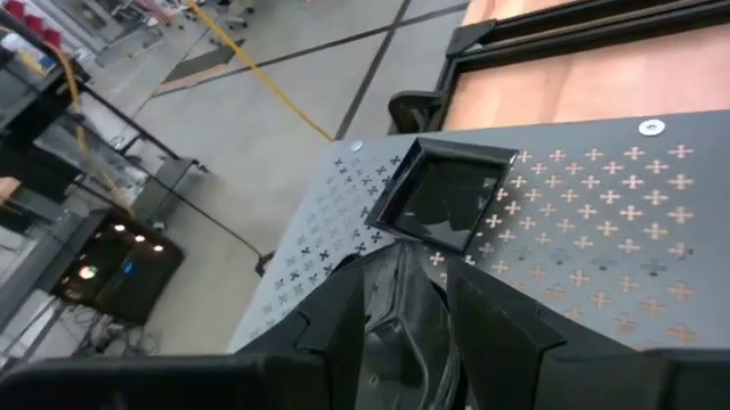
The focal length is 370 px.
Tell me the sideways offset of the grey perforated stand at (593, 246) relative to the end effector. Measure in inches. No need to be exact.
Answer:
right: 3 in
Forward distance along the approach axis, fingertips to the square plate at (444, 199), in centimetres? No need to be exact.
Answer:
approx. 9 cm
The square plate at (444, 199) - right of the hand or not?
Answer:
yes
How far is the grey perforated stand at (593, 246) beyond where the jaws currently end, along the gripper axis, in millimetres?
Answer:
approx. 43 mm
